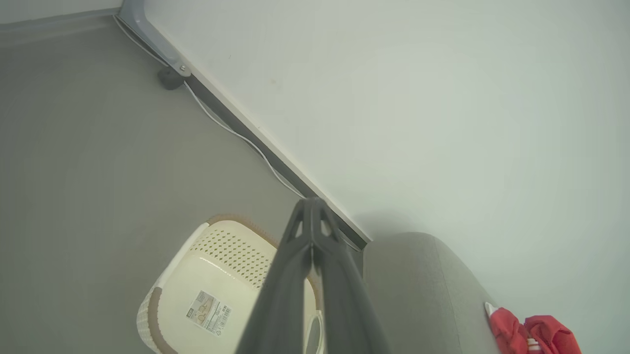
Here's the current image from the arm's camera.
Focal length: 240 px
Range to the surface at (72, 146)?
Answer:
approx. 16.5 in
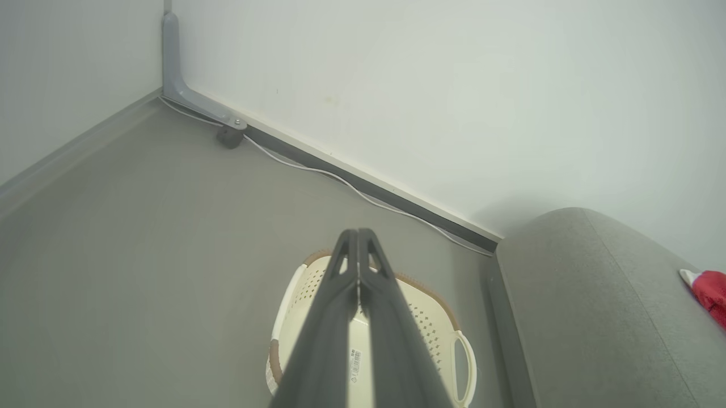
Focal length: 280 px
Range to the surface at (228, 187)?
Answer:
approx. 25.1 in
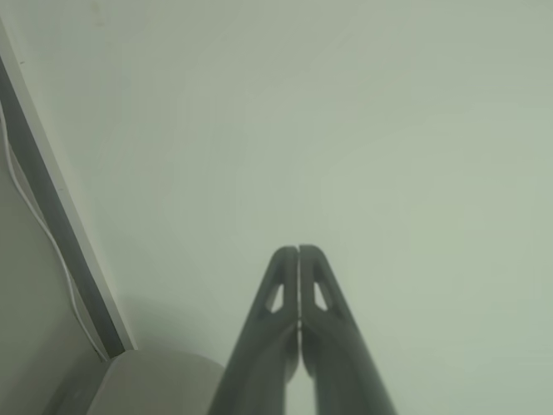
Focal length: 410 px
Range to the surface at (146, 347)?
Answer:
approx. 35.2 in
